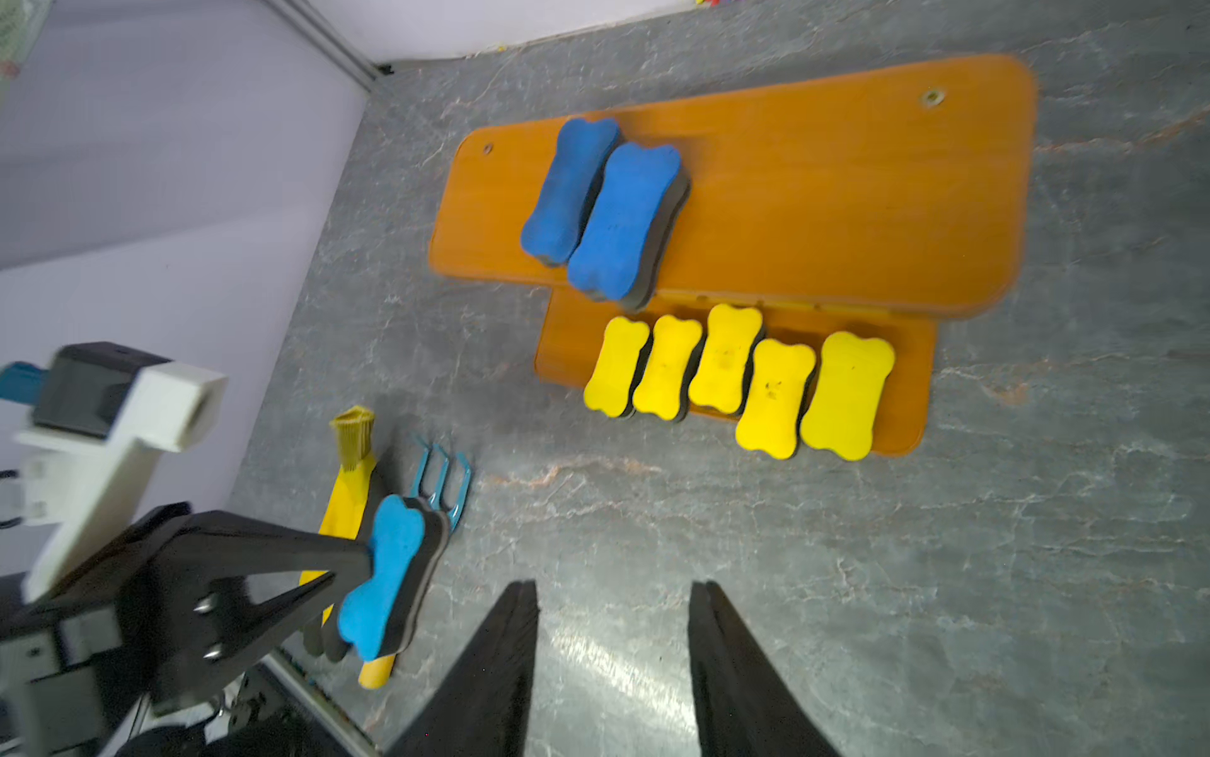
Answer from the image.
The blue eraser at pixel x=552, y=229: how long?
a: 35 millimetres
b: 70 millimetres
b
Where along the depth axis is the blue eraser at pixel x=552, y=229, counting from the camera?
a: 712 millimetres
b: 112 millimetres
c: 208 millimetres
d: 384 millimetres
c
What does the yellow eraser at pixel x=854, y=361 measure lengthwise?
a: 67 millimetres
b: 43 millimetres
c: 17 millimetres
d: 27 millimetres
a
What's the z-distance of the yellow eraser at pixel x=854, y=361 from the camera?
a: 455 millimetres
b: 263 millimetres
b
